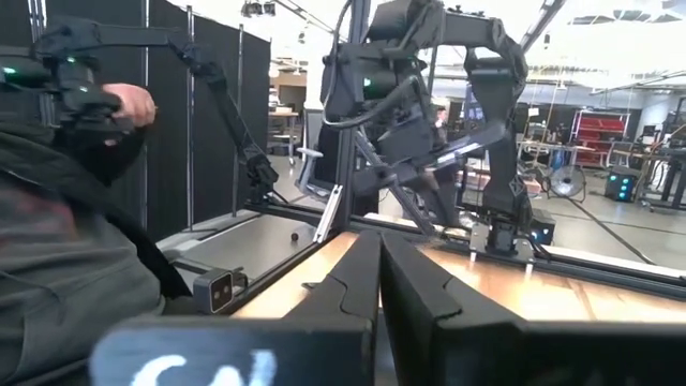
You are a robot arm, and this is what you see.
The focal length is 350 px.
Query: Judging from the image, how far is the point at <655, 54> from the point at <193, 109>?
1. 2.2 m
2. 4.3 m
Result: 2. 4.3 m
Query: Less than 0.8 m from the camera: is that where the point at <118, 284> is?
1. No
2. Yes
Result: 2. Yes
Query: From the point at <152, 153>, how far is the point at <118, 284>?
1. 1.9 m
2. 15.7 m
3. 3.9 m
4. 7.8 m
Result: 1. 1.9 m
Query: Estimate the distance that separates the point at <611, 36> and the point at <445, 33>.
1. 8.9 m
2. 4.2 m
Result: 2. 4.2 m
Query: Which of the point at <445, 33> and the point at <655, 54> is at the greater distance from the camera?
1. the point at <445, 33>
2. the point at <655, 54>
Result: 2. the point at <655, 54>
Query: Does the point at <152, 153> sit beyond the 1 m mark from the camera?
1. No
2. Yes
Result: 2. Yes
